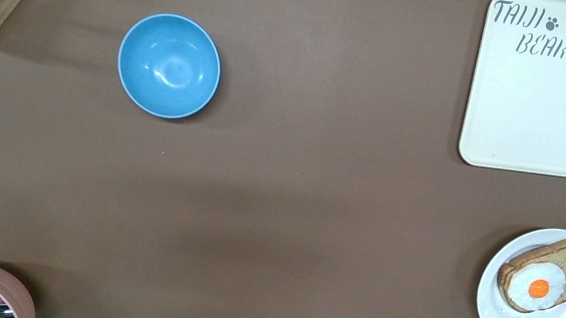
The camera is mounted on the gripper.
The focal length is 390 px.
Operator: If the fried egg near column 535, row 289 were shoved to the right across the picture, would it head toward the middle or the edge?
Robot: the edge
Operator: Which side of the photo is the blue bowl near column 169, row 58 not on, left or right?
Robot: right
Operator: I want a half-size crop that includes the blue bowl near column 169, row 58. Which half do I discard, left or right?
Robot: right
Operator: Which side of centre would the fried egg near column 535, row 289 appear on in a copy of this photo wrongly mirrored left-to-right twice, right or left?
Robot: right
